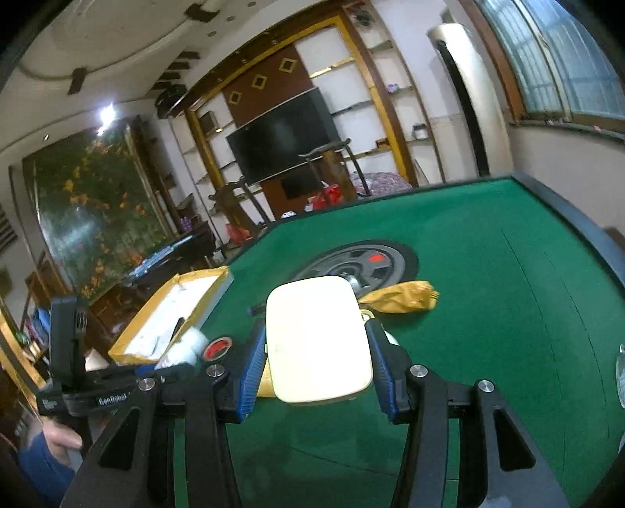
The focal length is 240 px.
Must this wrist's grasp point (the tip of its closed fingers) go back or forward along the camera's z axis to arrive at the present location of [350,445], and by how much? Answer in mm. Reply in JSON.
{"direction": "forward", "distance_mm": 22}

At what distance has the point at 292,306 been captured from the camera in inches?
4.52

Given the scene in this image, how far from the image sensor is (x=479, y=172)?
1435 millimetres

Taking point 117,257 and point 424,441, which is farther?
point 117,257

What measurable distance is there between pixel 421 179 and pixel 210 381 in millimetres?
2264

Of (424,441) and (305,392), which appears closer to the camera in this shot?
(424,441)

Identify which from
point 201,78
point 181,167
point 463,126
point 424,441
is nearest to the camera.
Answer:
point 424,441

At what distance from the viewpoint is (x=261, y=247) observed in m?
0.73

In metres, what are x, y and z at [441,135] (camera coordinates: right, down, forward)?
(1.110, -1.122, 1.677)

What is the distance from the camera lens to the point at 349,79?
168.7 centimetres

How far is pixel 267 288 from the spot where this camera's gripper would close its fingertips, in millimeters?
342

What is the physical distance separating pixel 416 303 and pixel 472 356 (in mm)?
79

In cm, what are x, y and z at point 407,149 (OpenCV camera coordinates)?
(81.0, -99.8, 181.1)

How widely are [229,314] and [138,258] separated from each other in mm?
2892

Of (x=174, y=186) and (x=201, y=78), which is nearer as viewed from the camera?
(x=201, y=78)

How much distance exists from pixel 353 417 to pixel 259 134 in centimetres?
254.7

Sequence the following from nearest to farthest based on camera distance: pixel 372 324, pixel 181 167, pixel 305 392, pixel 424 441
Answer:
pixel 424 441
pixel 305 392
pixel 372 324
pixel 181 167

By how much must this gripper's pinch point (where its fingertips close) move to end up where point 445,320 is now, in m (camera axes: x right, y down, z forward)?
(0.141, 0.025, 0.100)

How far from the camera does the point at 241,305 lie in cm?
43.8

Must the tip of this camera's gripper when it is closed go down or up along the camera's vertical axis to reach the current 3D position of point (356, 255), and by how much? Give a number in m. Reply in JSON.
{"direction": "up", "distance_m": 0.052}

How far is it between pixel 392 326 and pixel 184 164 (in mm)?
3424

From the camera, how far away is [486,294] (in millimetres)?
229

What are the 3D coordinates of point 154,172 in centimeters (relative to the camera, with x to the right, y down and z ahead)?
(-229.1, -131.6, 270.8)

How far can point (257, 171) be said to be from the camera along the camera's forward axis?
7.970 feet

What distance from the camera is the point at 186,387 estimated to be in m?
0.07

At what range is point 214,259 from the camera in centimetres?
282.3

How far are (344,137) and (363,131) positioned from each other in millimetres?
188
